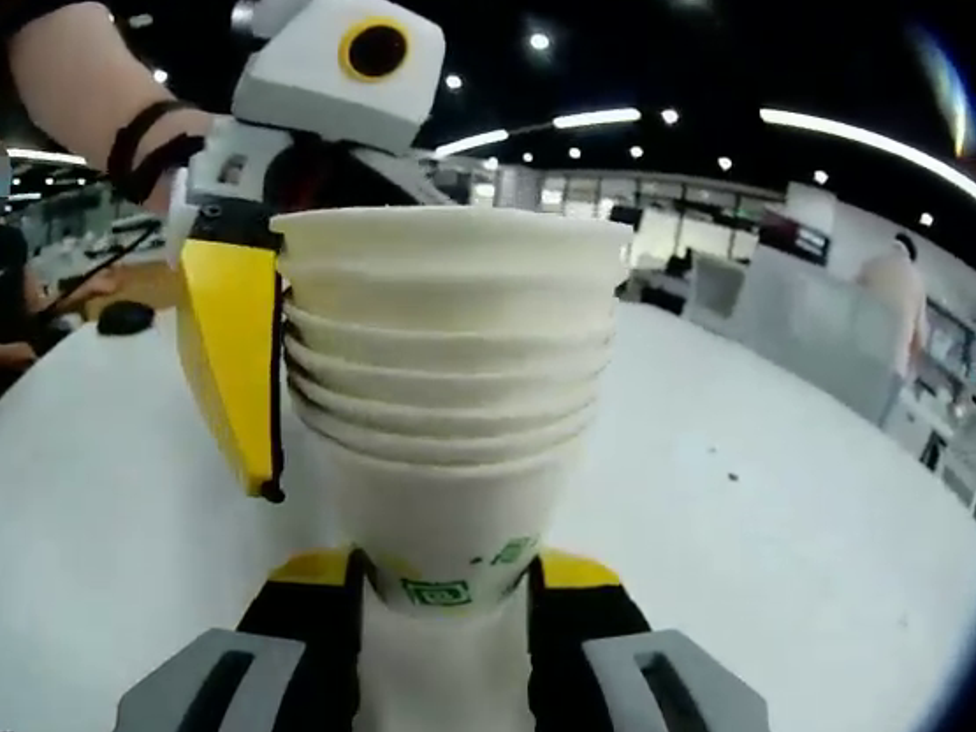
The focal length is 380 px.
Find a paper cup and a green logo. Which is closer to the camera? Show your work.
Paper cup: pixel (524, 389), depth ≈ 6.4 cm
Green logo: pixel (435, 593), depth ≈ 9.1 cm
Depths: 6.4 < 9.1
Closer to the camera: paper cup
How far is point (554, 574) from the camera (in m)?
0.090
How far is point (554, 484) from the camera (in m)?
0.079
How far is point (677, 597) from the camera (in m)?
0.119
